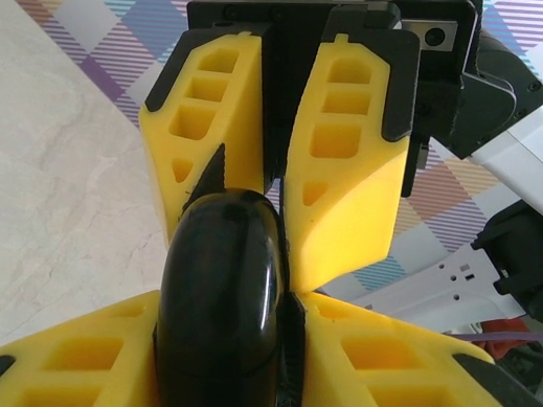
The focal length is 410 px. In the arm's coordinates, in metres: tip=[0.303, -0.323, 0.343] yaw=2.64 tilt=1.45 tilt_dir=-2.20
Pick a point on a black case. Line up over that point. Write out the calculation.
Black case: at (219, 292)
Going straight down, the gripper lands at: (231, 312)
Error right in the picture ~ -0.022 m
Error up in the picture ~ -0.016 m, after correcting for the viewing angle (in raw pixels, the point is above the landing spot)
Picture right, in the arm's axes = (cos(yaw), sin(yaw)) = (cos(2.64), sin(2.64)) = (-0.877, 0.481)
Picture up, in the arm's axes = (-sin(yaw), cos(yaw)) = (-0.481, -0.877)
Move = error right * picture right + error up * picture up = -0.022 * (-0.877, 0.481) + (-0.016) * (-0.481, -0.877) = (0.027, 0.003) m
Target = tip + move = (0.303, -0.323) + (0.027, 0.003) = (0.330, -0.320) m
Length of the move = sqrt(0.027**2 + 0.003**2) = 0.027 m
Lined up already (within 0.02 m)? 0.027 >= 0.02, so no
